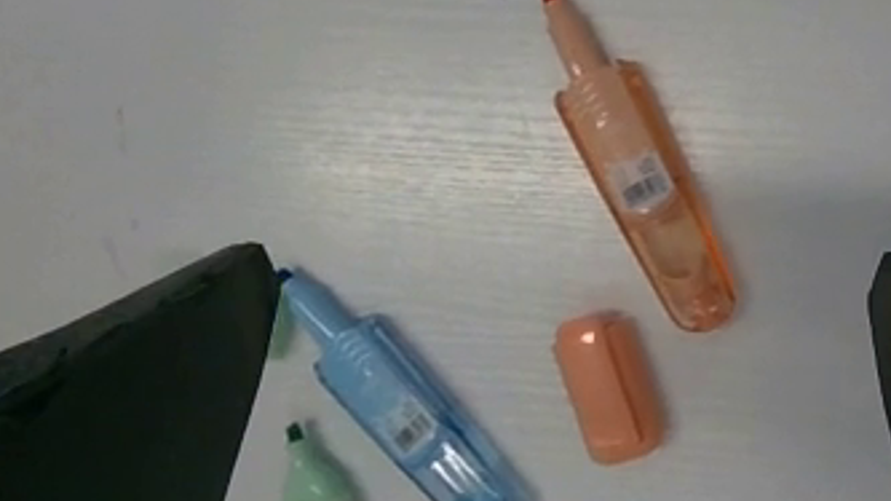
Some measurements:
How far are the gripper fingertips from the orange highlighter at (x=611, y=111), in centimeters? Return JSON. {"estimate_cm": 17}
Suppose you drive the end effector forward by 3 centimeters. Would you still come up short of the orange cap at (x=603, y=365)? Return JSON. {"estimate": true}
